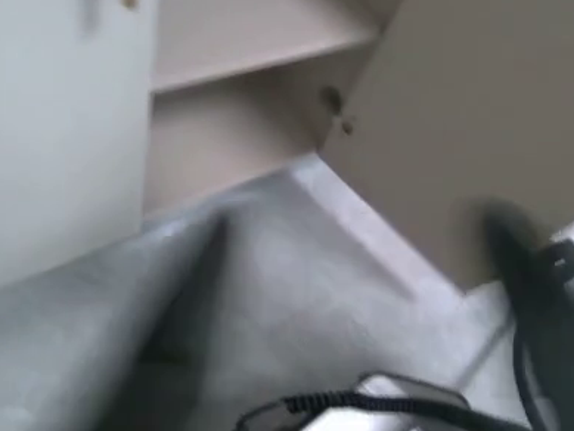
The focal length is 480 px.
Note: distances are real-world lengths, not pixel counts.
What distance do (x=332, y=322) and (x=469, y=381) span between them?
32.3cm

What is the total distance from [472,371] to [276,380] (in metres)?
0.431

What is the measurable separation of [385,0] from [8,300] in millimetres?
719

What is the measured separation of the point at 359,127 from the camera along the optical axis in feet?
2.688

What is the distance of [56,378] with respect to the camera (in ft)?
2.397

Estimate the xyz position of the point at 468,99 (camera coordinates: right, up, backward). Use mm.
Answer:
(248, 159, -649)

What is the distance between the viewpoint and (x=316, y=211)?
1.014 metres

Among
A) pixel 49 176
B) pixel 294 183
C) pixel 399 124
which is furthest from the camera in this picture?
pixel 294 183

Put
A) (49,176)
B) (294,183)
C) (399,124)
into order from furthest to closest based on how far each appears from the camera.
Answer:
(294,183), (399,124), (49,176)

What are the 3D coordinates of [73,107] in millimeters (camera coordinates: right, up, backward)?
(-200, 101, -471)

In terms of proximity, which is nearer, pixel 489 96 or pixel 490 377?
pixel 489 96

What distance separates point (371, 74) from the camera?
75.1cm

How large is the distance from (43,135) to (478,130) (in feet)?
1.740

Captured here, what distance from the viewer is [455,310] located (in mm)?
1018

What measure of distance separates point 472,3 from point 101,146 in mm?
471

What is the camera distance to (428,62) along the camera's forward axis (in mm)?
668

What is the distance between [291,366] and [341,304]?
0.533ft

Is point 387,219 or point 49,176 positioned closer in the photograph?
point 49,176

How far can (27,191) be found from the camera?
1.747ft

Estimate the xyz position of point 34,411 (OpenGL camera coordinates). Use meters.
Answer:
(-0.361, -0.281, -0.701)

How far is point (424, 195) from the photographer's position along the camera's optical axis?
0.783m

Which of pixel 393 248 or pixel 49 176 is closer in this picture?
pixel 49 176

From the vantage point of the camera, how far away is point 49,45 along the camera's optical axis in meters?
0.401
